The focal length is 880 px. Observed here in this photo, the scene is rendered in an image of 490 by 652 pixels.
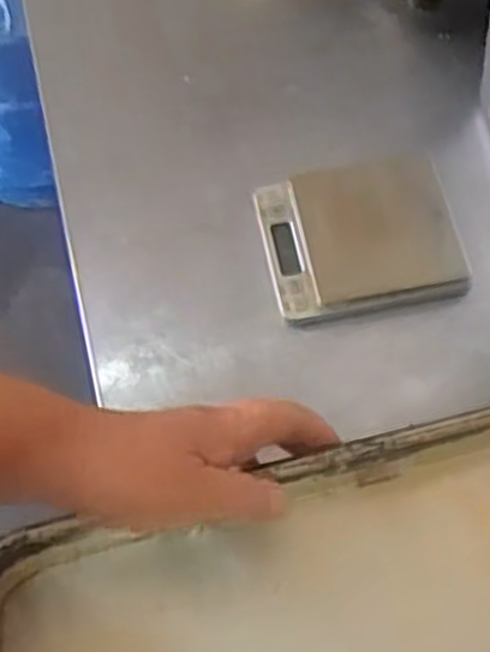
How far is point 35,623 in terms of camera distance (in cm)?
43.9

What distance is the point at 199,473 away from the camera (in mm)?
398

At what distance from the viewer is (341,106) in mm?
753

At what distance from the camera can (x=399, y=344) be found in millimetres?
556

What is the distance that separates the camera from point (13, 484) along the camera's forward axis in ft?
1.29

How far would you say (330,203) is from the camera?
2.020 ft

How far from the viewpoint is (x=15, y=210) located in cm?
157.0

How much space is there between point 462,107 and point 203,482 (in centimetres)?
43.6

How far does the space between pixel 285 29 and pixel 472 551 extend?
1.566 feet

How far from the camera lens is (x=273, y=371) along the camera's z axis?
1.814 ft

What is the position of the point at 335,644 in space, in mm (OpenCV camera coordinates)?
(45, 154, 421)

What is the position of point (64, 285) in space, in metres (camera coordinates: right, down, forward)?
(-0.290, -0.068, 1.513)

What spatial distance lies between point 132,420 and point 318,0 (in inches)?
17.80

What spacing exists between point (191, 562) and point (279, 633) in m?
0.06

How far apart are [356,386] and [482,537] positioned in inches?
5.48

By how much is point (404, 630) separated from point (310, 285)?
23.2 centimetres

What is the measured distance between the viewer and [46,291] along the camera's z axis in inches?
59.60

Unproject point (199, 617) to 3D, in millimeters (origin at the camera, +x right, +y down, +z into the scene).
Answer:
(-20, 141, 432)
